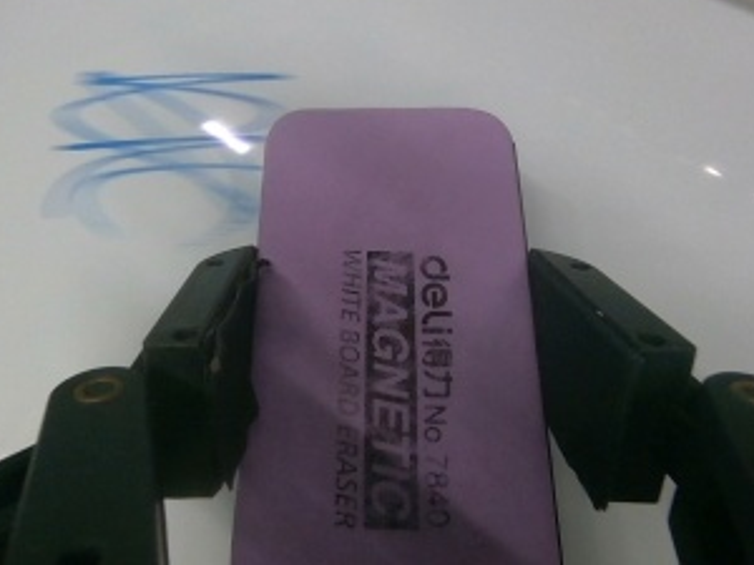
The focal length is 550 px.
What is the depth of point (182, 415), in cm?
6.9
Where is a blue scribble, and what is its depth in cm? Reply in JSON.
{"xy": [147, 139], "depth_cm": 14.6}
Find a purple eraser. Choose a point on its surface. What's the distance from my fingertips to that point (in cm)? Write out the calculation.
Where the fingertips would meet: pixel (379, 295), depth ≈ 11.2 cm
Purple eraser: pixel (398, 465), depth ≈ 8.0 cm
Ahead = object depth − fingertip depth = 8.0 − 11.2 = -3.2 cm
Right of the fingertips ≈ 0.0 cm
Down from the fingertips ≈ 2.3 cm
Total distance = √(ahead² + right² + down²) = √((-3.2)² + 0.0² + 2.3²) = 3.9 cm
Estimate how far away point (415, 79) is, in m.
0.15
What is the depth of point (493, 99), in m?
0.15
